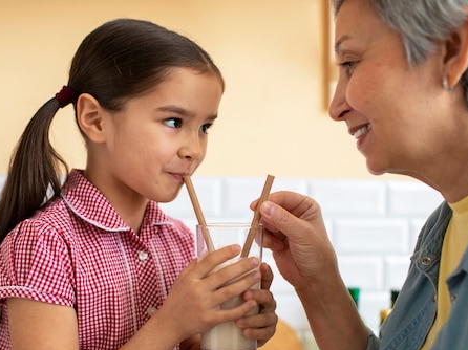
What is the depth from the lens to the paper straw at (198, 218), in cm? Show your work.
Edge pixels: (186, 175), (211, 251)
True size across the view: about 12.6 cm
Size in the image = sqrt((211 - 186)^2 + (251 - 175)^2) = 80 px
Focal length: about 690 px
Distance = focal length * true size / size in the image = 690 * 12.6 / 80 = 108.7 cm
